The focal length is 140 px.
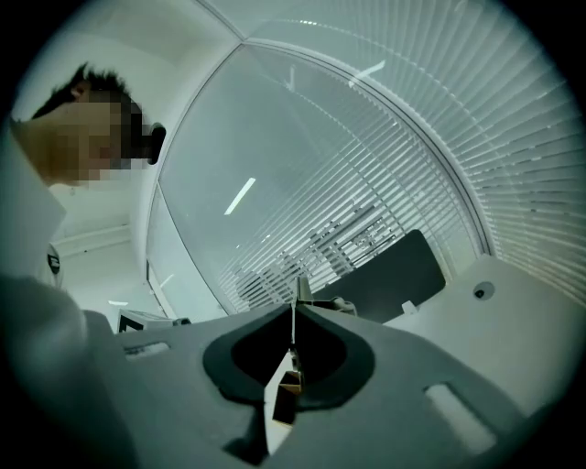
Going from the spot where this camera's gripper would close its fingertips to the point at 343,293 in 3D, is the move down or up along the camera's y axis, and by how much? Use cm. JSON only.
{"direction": "down", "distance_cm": 13.4}

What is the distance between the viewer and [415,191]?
1.055 ft

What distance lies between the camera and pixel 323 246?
1.490ft

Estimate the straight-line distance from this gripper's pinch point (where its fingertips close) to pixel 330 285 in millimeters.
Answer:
350

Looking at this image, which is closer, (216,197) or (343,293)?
(343,293)

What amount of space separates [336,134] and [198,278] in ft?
3.456

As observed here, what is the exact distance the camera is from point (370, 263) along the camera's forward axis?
361mm

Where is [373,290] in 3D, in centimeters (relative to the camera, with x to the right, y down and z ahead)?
(23.8, 17.0, 36.9)

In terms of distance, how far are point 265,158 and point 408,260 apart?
0.575m

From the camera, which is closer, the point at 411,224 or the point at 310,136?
the point at 411,224

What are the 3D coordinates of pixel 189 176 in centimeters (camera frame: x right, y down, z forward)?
(-58.9, -33.0, 63.2)

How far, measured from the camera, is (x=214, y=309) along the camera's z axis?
783 mm

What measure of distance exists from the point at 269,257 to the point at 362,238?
346 mm

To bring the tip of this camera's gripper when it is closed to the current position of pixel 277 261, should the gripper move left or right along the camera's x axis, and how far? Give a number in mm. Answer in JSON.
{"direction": "left", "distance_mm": 58}

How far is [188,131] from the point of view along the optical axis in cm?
59.0

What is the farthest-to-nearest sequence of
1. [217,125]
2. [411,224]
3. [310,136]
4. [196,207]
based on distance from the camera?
[196,207] > [217,125] > [310,136] > [411,224]

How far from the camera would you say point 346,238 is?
0.423 metres

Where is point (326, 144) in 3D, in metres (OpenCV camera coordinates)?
(0.101, -0.289, 0.387)

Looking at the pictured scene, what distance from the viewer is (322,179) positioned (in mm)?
415

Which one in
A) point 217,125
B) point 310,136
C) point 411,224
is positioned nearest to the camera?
point 411,224

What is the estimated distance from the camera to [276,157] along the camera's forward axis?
45.1 cm

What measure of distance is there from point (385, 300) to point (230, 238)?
2.140 ft

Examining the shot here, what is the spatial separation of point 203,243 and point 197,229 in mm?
88

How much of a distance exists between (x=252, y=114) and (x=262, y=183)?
0.313 m

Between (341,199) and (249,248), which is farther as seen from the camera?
(249,248)

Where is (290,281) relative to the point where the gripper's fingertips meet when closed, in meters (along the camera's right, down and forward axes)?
(-0.009, 0.130, 0.417)

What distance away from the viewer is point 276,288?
1.817 feet
